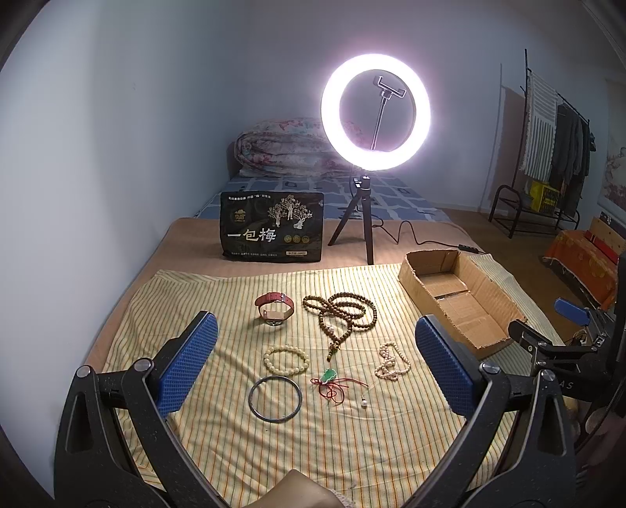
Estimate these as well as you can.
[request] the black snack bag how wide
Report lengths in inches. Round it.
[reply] 6
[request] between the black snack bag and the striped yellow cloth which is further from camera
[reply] black snack bag
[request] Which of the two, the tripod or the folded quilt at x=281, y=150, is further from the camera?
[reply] folded quilt
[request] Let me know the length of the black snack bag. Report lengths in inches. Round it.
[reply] 9
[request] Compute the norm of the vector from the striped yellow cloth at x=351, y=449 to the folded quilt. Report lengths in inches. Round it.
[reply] 49
